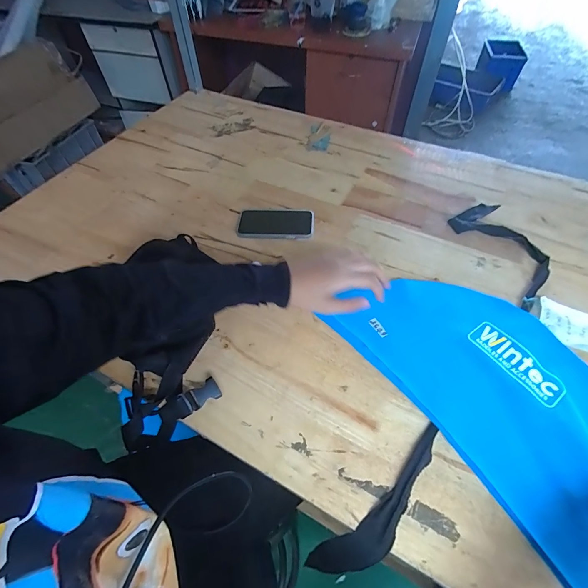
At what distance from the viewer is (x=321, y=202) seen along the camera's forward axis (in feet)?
2.150

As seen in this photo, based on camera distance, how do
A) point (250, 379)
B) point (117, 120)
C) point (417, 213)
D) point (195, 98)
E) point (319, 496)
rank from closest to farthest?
1. point (319, 496)
2. point (250, 379)
3. point (417, 213)
4. point (195, 98)
5. point (117, 120)

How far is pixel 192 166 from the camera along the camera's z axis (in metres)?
0.732

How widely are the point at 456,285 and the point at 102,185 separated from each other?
75.4 centimetres

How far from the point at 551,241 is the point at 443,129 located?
2151mm

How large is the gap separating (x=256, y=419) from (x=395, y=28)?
5.687 feet

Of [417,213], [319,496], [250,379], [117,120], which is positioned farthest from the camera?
[117,120]

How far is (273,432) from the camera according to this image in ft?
1.326

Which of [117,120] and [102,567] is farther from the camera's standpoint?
[117,120]

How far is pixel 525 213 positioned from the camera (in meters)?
0.633

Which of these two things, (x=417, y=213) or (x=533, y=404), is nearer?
(x=533, y=404)

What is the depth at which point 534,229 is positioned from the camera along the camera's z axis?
1.923ft

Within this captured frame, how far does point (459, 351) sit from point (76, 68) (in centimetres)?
230.2

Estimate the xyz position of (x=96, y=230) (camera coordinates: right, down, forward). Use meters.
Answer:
(-0.396, -0.127, 0.633)

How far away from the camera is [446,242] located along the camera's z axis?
0.590 metres

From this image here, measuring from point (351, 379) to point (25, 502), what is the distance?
35.1cm

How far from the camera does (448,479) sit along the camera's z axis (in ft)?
1.219

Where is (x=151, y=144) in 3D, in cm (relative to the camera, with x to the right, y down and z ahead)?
(-35.7, -37.4, 79.0)

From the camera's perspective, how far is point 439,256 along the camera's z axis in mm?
568

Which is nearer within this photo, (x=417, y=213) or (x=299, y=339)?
(x=299, y=339)

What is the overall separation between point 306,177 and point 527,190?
18.36 inches

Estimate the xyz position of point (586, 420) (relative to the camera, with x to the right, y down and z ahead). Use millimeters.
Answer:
(362, 156, 390)

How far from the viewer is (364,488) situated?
36.9cm
